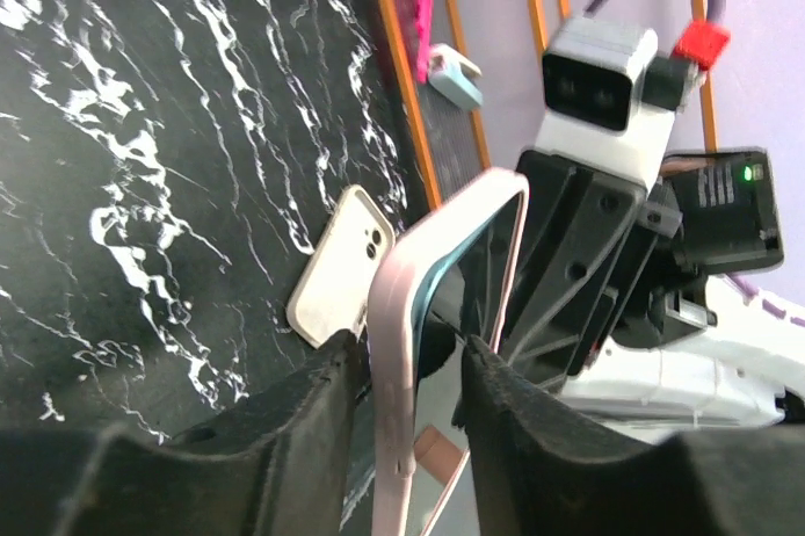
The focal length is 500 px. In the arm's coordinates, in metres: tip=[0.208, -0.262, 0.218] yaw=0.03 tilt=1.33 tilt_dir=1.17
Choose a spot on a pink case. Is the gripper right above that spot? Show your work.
Pink case: pixel (466, 211)
Where the gripper would land: (60, 359)
Error right in the picture ≈ -0.015 m (measured in the arm's xy plane; from this camera angle, the point appears right of the landing spot)
Error up in the picture ≈ 0.031 m
Picture right, in the arm's axes = (cos(yaw), sin(yaw)) = (cos(0.03), sin(0.03)) = (1.000, 0.030)
Picture up, in the arm's axes = (-sin(yaw), cos(yaw)) = (-0.030, 1.000)
Move = error right × picture right + error up × picture up = -0.015 × (1.000, 0.030) + 0.031 × (-0.030, 1.000) = (-0.016, 0.031) m
Goal = tip + move = (0.208, -0.262) + (-0.016, 0.031) = (0.192, -0.231) m
Distance to move = √((-0.016)² + 0.031²) = 0.035 m
Lined up (within 0.02 m)? 0.035 ≥ 0.02, so no
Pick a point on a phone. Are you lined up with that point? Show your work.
Phone: pixel (327, 304)
Where the gripper would land: (60, 359)
Error right in the picture ≈ 0.194 m
Error up in the picture ≈ 0.056 m
Picture right, in the arm's axes = (cos(yaw), sin(yaw)) = (cos(0.03), sin(0.03)) = (1.000, 0.030)
Picture up, in the arm's axes = (-sin(yaw), cos(yaw)) = (-0.030, 1.000)
Move = error right × picture right + error up × picture up = 0.194 × (1.000, 0.030) + 0.056 × (-0.030, 1.000) = (0.192, 0.062) m
Goal = tip + move = (0.208, -0.262) + (0.192, 0.062) = (0.400, -0.200) m
Distance to move = √(0.192² + 0.062²) = 0.202 m
Lined up (within 0.02 m)? 0.202 ≥ 0.02, so no
